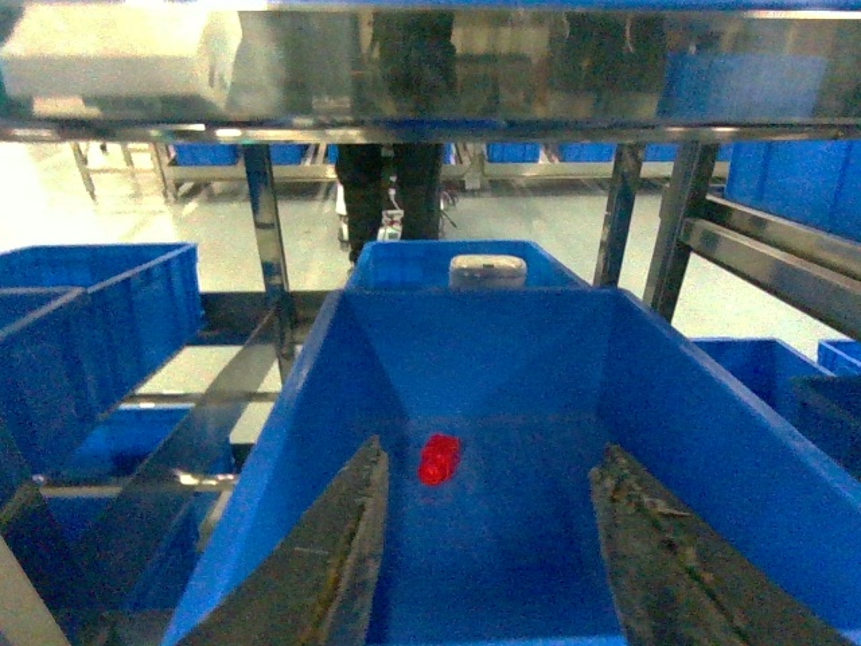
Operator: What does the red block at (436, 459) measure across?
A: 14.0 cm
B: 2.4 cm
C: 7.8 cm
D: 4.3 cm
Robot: D
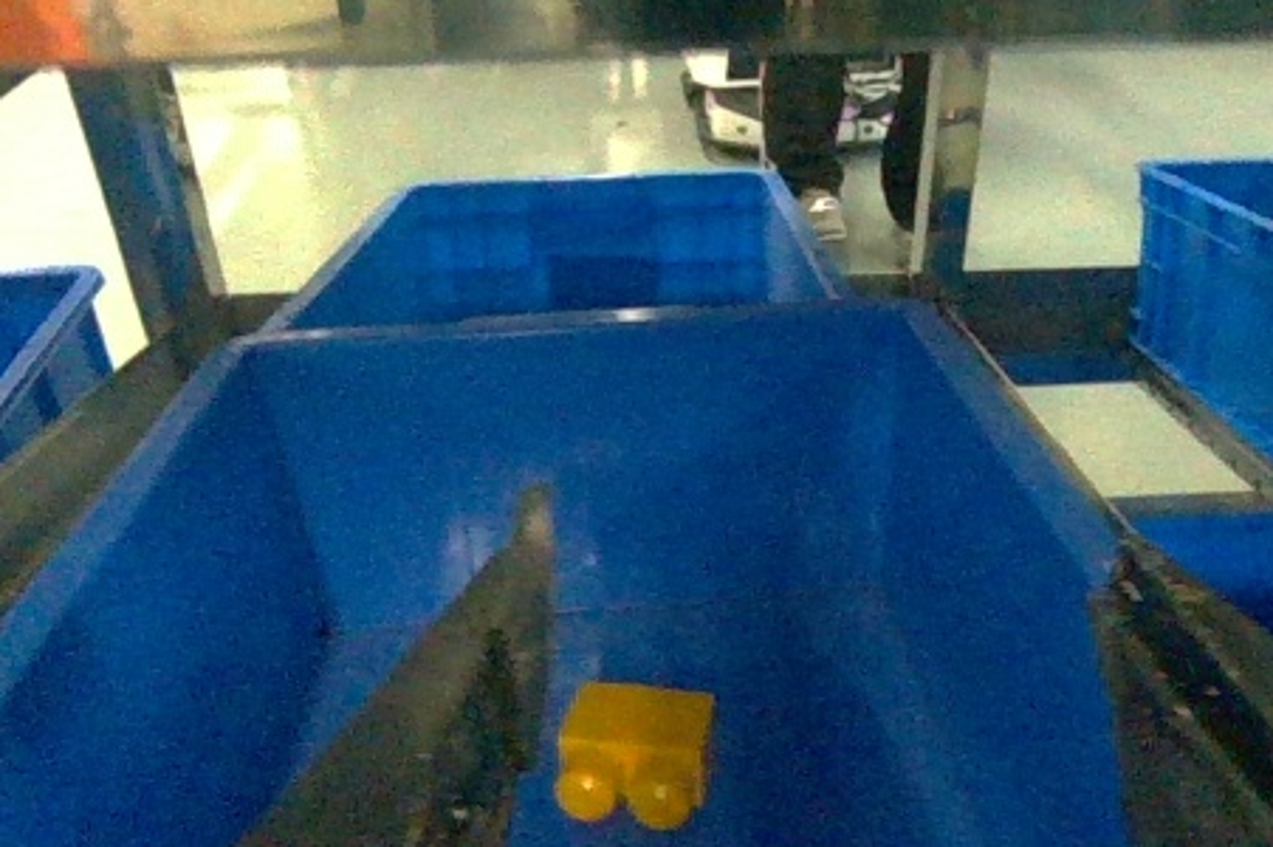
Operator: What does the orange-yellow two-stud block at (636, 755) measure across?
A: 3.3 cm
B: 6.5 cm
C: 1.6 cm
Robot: B
